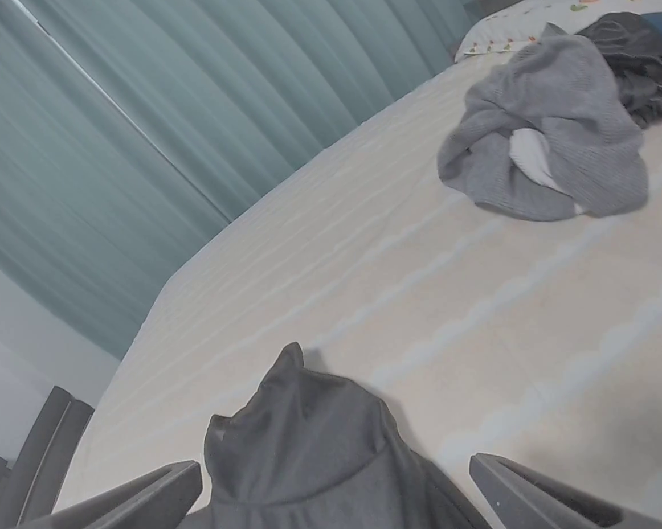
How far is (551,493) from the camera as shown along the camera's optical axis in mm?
50

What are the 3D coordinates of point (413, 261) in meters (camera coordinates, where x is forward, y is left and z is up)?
(0.290, -0.082, 0.004)

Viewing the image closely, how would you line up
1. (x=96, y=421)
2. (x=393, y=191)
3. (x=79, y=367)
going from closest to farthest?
(x=393, y=191) < (x=96, y=421) < (x=79, y=367)

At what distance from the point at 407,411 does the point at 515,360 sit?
7.8 cm

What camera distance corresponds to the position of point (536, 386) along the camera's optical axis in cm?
13.9

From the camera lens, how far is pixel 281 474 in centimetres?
18.6

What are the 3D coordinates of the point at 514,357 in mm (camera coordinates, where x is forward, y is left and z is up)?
(160, -116, -55)

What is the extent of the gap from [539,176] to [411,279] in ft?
0.49

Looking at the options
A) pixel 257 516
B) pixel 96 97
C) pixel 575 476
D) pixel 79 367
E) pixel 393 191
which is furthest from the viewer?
pixel 79 367

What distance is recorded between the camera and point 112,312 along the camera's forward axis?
1.81 m

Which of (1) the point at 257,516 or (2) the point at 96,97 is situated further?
(2) the point at 96,97

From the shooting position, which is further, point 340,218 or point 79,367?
point 79,367

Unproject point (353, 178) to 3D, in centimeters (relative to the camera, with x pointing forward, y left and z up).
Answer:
(61.4, -4.7, 17.9)

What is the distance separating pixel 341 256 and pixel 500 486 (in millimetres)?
339

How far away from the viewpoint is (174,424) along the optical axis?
35.2 centimetres

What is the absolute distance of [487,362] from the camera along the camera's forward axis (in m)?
0.17

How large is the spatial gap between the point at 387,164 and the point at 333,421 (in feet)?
1.55

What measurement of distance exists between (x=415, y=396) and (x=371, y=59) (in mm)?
1467

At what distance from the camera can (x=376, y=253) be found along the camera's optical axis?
0.34 meters

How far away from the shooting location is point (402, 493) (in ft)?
0.42

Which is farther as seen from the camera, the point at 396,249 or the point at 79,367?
the point at 79,367

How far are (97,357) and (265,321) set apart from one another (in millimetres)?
2478

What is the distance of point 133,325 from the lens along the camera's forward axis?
1.89m
